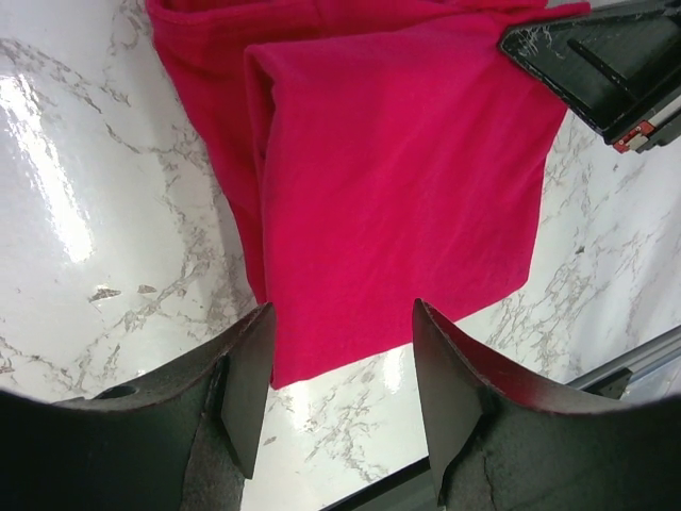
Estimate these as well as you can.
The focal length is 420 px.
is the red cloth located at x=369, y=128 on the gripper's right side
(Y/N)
Y

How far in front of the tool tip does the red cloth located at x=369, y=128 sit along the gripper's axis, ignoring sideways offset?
~89 millimeters

